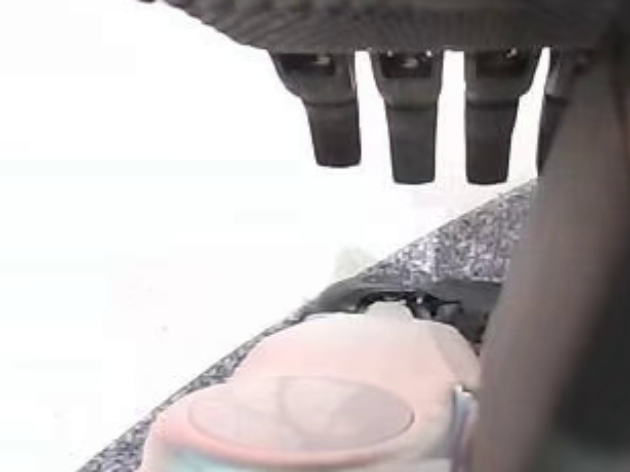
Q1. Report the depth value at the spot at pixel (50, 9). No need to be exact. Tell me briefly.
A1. In this image, the depth of the spot at pixel (50, 9) is roughly 22 in.

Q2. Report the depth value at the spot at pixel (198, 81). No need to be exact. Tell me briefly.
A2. In this image, the depth of the spot at pixel (198, 81) is roughly 21 in.

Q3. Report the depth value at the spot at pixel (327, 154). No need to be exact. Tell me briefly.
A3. In this image, the depth of the spot at pixel (327, 154) is roughly 8 in.

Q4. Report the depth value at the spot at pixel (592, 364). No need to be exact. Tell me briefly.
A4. In this image, the depth of the spot at pixel (592, 364) is roughly 2 in.

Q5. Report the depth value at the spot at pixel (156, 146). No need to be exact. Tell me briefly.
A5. In this image, the depth of the spot at pixel (156, 146) is roughly 21 in.

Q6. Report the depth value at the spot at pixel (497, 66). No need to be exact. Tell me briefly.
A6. In this image, the depth of the spot at pixel (497, 66) is roughly 5 in.

